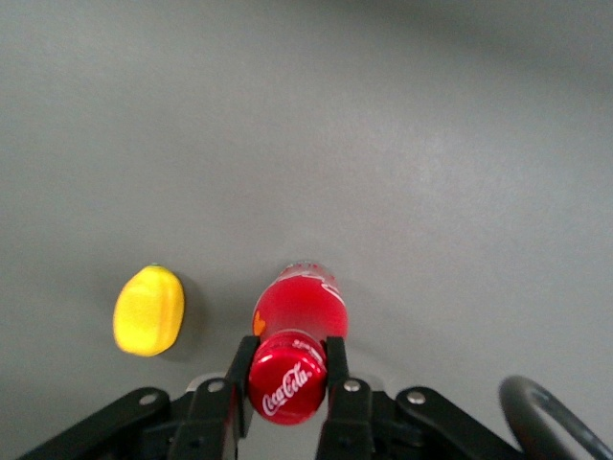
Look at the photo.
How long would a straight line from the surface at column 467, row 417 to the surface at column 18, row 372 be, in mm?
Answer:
around 411 mm
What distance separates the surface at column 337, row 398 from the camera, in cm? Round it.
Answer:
around 10 cm
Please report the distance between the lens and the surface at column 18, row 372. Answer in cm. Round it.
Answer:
around 34 cm
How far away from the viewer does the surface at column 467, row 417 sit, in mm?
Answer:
around 94 mm
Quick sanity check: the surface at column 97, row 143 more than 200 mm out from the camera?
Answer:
yes
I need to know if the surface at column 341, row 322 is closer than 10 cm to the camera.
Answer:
no
